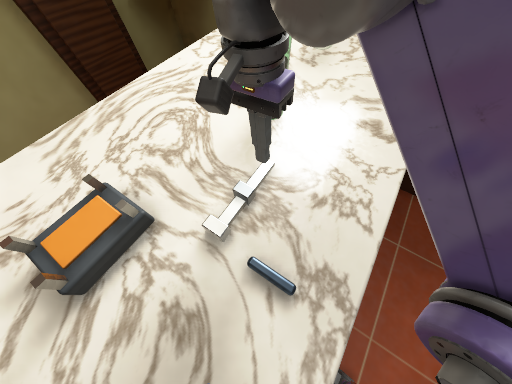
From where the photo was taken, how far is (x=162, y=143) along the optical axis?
53.3 cm

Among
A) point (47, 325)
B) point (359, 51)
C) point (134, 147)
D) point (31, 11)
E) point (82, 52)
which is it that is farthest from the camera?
point (82, 52)

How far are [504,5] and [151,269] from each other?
48.5 cm

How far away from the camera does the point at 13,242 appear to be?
31.4 centimetres

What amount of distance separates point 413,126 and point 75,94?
105.77 inches

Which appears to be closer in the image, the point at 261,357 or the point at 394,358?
the point at 261,357

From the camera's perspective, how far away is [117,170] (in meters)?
0.490

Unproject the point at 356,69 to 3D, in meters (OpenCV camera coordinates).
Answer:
(0.368, -0.449, 0.687)

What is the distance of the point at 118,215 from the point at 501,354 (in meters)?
0.502

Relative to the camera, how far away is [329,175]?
465mm

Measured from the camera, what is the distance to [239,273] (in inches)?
14.21

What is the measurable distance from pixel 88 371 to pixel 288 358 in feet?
1.042

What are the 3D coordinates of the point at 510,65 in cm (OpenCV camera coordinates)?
(12.0, -6.0, 8.9)

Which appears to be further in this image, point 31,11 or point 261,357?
point 31,11

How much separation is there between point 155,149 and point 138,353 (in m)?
0.448

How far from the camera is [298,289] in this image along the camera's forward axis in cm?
34.5

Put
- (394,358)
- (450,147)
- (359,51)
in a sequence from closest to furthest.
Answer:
(450,147), (359,51), (394,358)

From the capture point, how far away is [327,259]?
14.54 inches

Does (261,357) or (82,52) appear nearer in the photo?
(261,357)

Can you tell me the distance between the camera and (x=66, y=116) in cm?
185.2

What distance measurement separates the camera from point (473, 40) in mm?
93

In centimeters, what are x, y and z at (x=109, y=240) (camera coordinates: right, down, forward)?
(-27.2, 9.0, 34.8)

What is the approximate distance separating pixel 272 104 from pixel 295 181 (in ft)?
0.872
